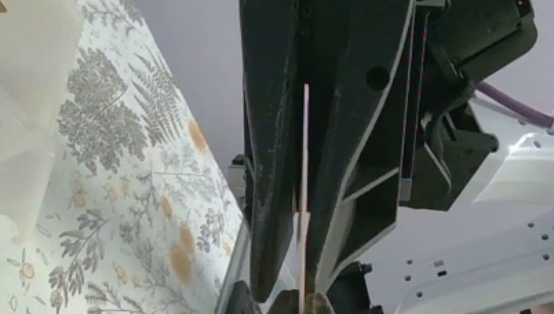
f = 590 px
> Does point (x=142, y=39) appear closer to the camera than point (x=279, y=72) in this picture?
no
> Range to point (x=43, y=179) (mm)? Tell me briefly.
Somewhere near 280 mm.
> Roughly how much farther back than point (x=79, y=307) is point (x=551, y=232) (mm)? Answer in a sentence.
Point (x=551, y=232) is 107 mm farther back.
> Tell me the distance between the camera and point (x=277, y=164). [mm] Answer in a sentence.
Point (x=277, y=164) sits about 196 mm away.
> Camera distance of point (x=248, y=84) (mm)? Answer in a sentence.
That's 212 mm.
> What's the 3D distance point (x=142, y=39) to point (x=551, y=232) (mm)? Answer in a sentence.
I get 469 mm.
